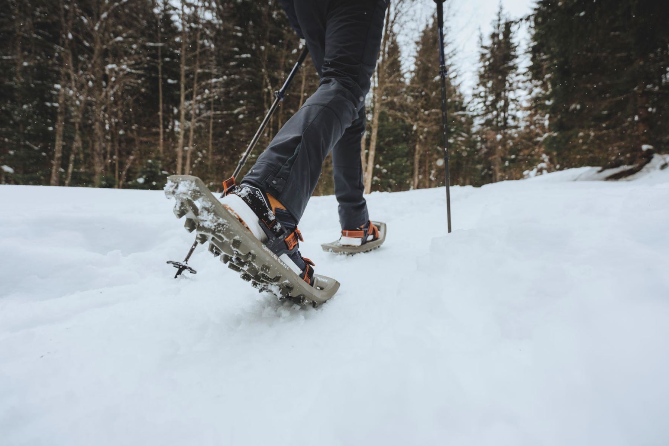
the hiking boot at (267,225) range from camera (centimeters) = 79
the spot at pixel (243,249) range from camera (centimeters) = 71
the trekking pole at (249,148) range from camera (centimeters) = 130
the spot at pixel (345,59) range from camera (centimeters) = 95
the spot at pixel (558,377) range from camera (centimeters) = 58
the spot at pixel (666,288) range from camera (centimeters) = 67
